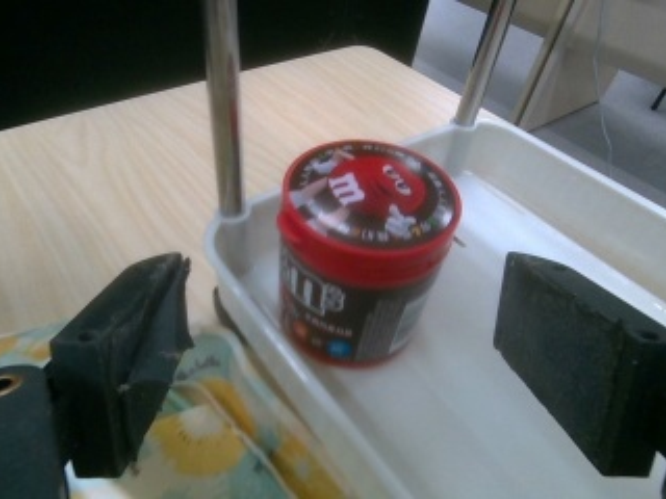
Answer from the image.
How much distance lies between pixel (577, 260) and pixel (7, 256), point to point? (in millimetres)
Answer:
336 millimetres
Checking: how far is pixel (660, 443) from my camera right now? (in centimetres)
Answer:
6.9 centimetres
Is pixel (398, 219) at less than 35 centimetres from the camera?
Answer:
yes
